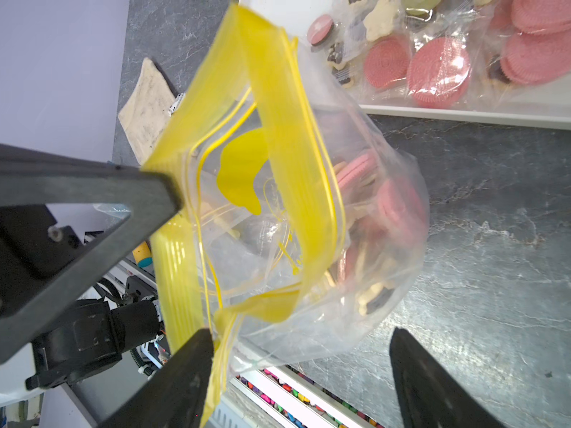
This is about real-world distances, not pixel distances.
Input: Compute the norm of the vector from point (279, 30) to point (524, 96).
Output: They're about 208 millimeters apart.
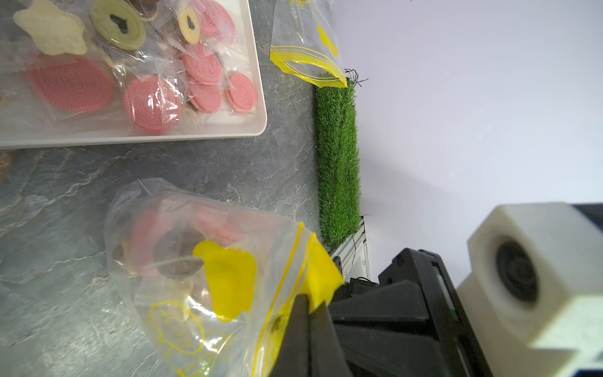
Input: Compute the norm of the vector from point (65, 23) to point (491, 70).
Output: They're about 694 millimeters apart.
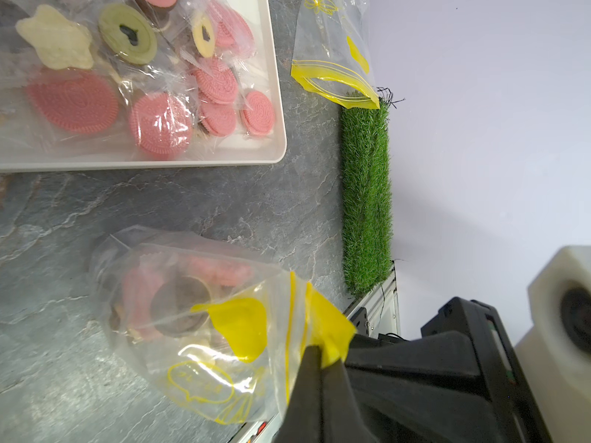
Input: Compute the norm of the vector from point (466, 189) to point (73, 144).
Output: They're about 667 millimeters apart.
